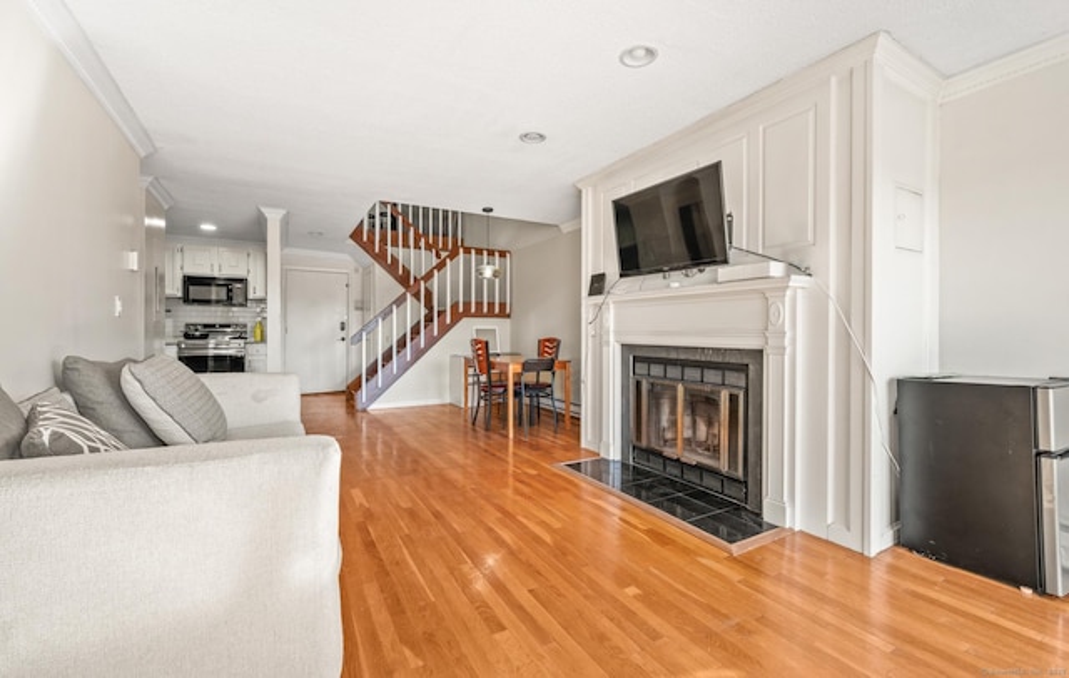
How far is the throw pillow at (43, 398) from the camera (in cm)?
161.1
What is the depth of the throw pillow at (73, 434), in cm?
119.9
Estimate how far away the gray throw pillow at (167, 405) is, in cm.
162.3
